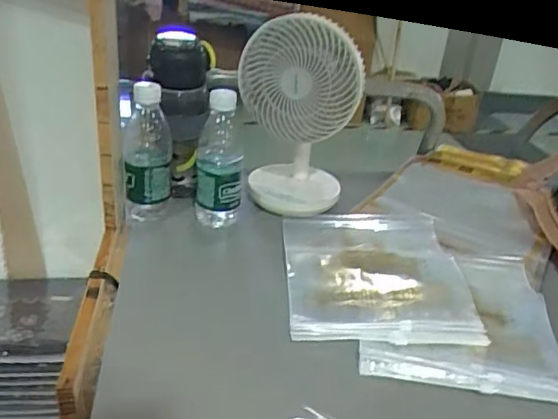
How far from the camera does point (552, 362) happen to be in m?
0.525

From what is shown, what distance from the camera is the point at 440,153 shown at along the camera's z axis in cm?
93.5

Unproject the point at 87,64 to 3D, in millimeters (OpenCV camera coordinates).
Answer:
(-200, -152, 573)

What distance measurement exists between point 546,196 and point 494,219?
3.08 inches

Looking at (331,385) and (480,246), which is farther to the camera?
(480,246)

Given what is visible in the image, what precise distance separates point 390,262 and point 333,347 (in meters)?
0.143

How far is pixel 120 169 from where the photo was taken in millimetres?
759

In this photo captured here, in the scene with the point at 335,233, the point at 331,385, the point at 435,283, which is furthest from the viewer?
the point at 335,233

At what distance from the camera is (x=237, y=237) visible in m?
0.678

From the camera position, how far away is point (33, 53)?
66.1 cm

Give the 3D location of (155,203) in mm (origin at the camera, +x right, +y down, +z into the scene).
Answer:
(-161, -8, 713)

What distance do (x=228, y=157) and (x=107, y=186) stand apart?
15.4cm

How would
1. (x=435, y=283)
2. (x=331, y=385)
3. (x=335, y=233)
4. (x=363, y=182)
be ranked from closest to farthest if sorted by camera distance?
(x=331, y=385) < (x=435, y=283) < (x=335, y=233) < (x=363, y=182)

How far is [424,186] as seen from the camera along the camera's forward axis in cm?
84.3

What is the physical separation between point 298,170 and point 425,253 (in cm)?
24.0

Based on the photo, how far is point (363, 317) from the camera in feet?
1.876

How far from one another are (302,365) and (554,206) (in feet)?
1.436

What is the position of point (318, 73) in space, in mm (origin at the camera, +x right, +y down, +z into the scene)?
(49, -167, 670)

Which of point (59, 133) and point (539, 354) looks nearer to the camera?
point (539, 354)

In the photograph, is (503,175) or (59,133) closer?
(59,133)

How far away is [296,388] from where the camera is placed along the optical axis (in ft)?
1.661

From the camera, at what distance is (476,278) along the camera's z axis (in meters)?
0.628

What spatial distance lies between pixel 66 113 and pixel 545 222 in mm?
654
